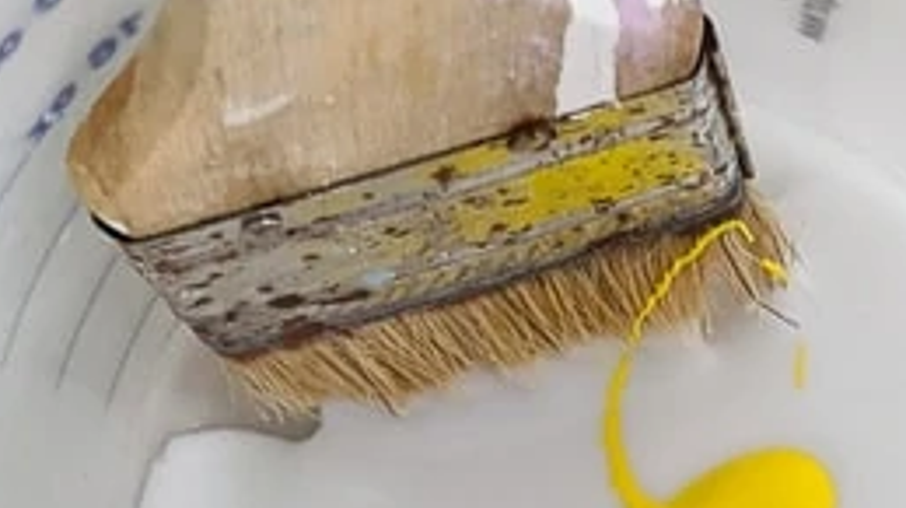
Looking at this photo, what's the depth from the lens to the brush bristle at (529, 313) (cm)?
36.0 cm

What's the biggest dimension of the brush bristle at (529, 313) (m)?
0.059 m

